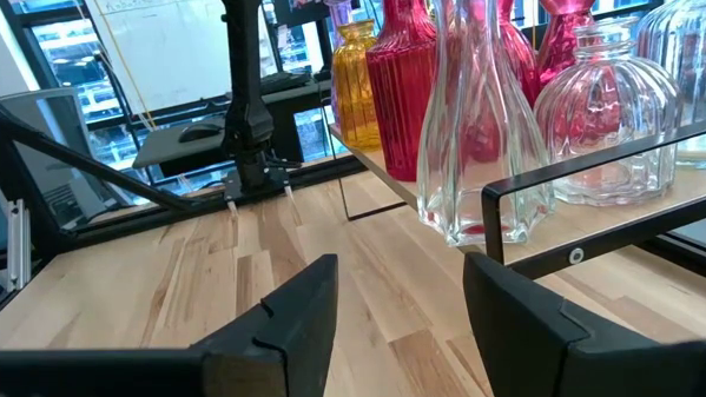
1. Identify whichever of the spot at (529, 257) and the spot at (165, 341) lies farther from the camera.
The spot at (165, 341)
2. Find out if the spot at (131, 357) is farther than 2 centimetres from the camera
Return a boolean.
True
3. Can you tell how far the spot at (388, 348) is from the camera, in centimeters?
~32.4 centimetres
4. Distance from camera: which is greater, the spot at (301, 384) or the spot at (506, 96)?
The spot at (506, 96)
